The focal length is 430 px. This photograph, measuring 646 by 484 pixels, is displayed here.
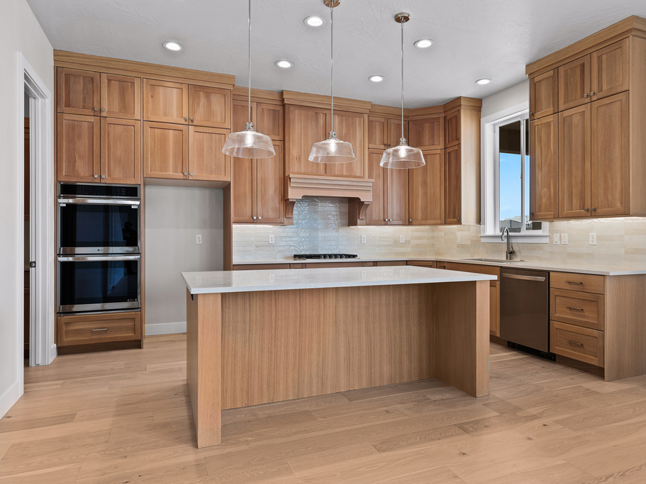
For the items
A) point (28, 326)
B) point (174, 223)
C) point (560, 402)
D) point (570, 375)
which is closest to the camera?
point (560, 402)

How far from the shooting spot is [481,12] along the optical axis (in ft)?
10.4

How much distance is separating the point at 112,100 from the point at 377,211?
316 cm

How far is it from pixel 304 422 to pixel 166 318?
293 cm

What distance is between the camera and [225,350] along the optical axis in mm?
2668

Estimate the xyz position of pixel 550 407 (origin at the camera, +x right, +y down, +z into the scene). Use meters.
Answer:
(1.45, 1.05, 2.69)

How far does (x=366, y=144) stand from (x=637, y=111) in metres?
2.78

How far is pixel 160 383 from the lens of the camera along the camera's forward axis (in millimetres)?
3232

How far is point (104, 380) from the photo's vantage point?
331cm

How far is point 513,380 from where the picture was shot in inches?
127

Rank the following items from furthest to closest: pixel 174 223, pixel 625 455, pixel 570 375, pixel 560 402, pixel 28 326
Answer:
1. pixel 174 223
2. pixel 28 326
3. pixel 570 375
4. pixel 560 402
5. pixel 625 455

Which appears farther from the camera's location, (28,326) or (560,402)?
(28,326)

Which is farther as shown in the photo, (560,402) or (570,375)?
(570,375)

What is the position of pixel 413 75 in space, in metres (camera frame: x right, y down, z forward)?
(0.93, -1.72, 4.41)

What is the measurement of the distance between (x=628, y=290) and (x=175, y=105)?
4353 millimetres

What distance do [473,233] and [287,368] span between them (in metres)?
3.43

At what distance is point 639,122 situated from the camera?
10.8 feet

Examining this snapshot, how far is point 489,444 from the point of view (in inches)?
86.4

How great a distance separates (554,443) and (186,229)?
4086 millimetres

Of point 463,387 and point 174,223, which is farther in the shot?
point 174,223

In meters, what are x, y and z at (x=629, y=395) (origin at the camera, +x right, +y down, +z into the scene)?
(2.10, 1.05, 2.87)

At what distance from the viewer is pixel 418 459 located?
2.06 meters

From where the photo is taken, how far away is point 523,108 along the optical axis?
4.59m
